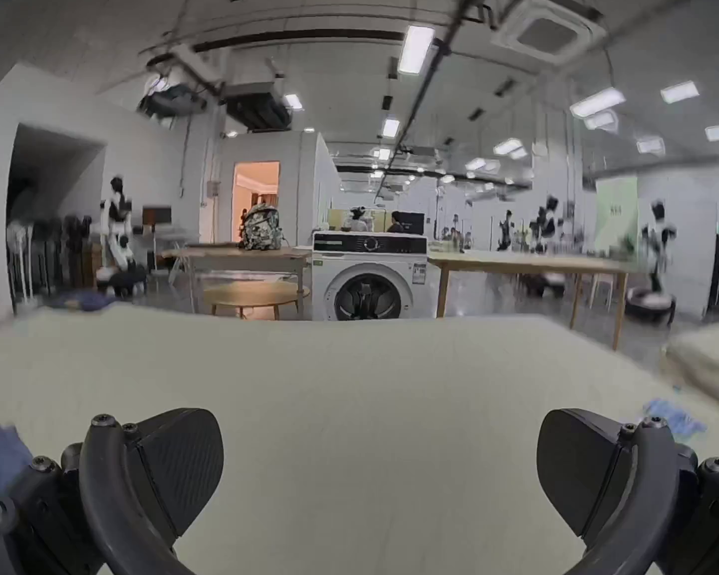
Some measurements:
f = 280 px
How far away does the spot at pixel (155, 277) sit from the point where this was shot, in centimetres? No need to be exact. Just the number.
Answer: 448
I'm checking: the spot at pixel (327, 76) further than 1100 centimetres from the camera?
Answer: No
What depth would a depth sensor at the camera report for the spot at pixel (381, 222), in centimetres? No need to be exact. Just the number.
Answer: 767
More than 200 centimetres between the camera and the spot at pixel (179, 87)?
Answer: Yes
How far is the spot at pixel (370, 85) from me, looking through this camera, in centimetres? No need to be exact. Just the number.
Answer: 679
